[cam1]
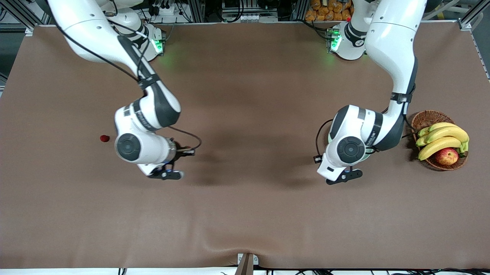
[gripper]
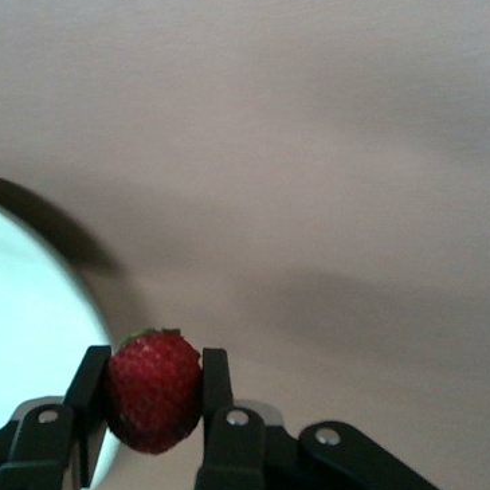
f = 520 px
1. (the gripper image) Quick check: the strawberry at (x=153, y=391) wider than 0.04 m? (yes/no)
no
